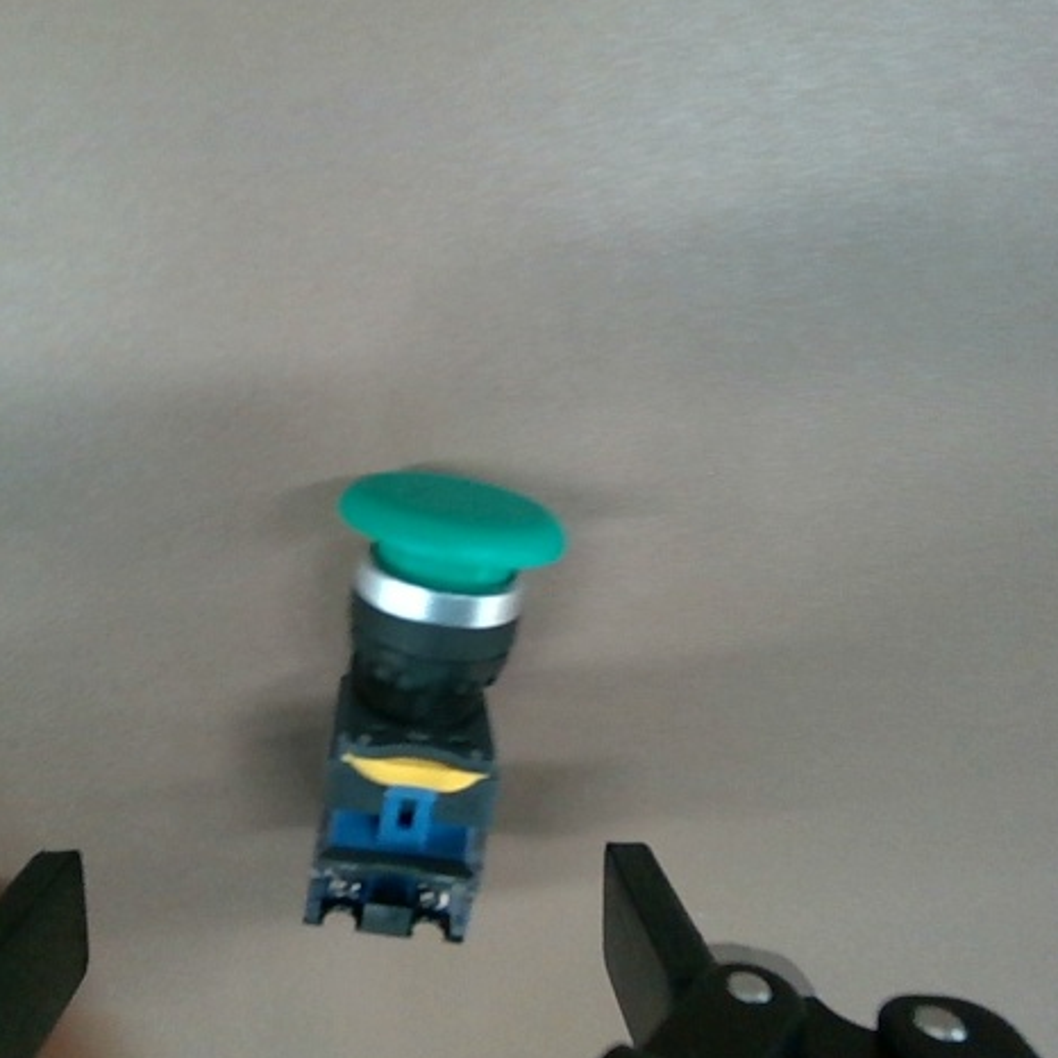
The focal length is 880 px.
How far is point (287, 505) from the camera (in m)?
0.167
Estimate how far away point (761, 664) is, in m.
0.176
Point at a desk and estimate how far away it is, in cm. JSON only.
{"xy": [398, 207], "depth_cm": 15.2}
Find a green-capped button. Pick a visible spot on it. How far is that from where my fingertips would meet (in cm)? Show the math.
Where the fingertips would meet: pixel (349, 867), depth ≈ 16.4 cm
Green-capped button: pixel (432, 664), depth ≈ 14.5 cm
Forward = object depth - fingertip depth = 14.5 - 16.4 = -1.9 cm
Right of the fingertips ≈ 1.5 cm
Down from the fingertips ≈ -4.1 cm
Total distance = sqrt(forward^2 + right^2 + down^2) = sqrt((-1.9)^2 + 1.5^2 + (-4.1)^2) = 4.8 cm
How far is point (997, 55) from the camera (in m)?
0.146
